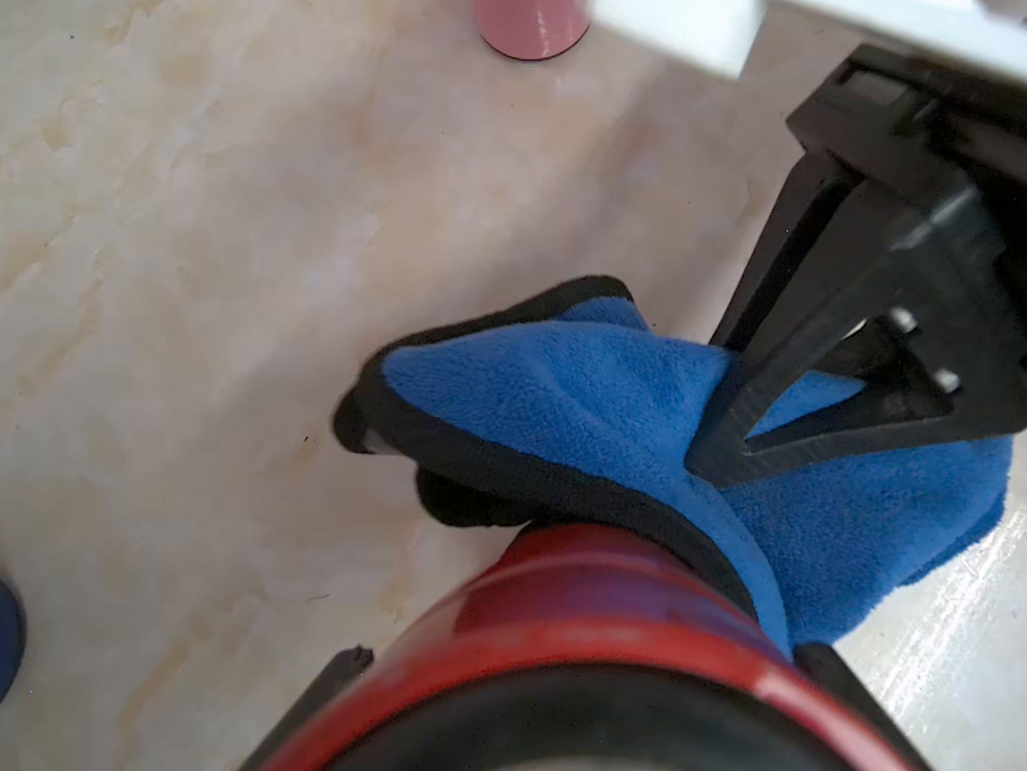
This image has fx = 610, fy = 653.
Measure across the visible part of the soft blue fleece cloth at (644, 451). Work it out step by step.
True size ≈ 14.9 cm
Edges: (387, 358), (945, 561)
Size in the image = √((945 - 387)² + (561 - 358)²) = 594 px
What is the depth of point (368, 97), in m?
0.31
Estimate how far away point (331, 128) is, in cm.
31.0
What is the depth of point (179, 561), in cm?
25.8
